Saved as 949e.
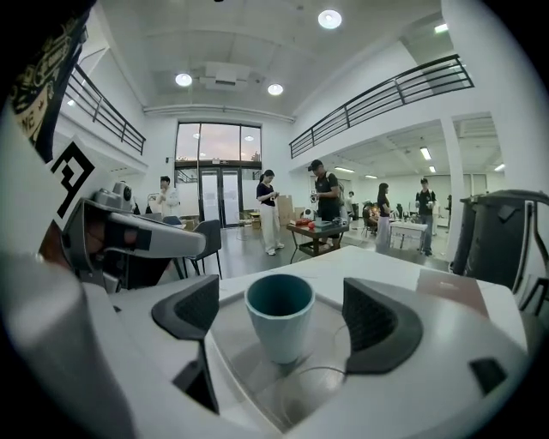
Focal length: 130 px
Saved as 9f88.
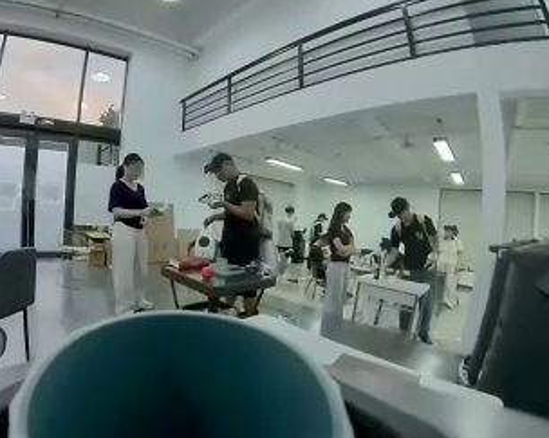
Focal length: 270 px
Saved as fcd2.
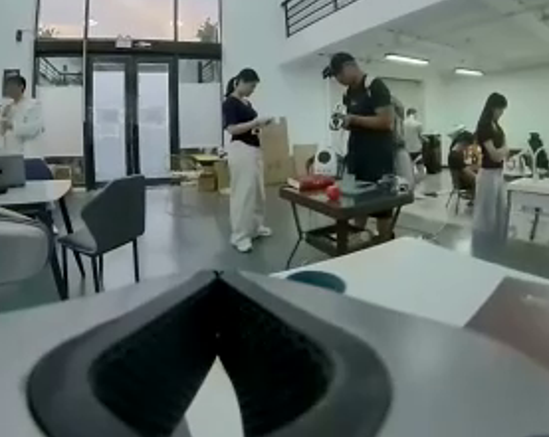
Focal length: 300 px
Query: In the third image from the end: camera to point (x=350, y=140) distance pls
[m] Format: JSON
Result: {"result_m": 2.77}
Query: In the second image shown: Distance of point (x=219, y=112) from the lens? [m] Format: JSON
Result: {"result_m": 5.08}
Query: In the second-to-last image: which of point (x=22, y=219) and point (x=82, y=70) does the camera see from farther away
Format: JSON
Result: {"result": "point (x=82, y=70)"}
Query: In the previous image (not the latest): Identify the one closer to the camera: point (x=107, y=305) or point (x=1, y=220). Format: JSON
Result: {"result": "point (x=107, y=305)"}
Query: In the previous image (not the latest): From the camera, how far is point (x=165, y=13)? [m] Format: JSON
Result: {"result_m": 4.58}
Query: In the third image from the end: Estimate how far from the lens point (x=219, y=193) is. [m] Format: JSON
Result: {"result_m": 5.09}
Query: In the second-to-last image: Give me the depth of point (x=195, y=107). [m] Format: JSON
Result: {"result_m": 5.61}
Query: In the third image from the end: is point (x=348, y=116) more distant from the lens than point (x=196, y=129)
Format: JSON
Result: {"result": false}
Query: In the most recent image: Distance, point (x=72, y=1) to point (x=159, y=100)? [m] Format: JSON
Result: {"result_m": 2.61}
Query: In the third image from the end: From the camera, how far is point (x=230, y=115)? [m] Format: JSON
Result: {"result_m": 4.53}
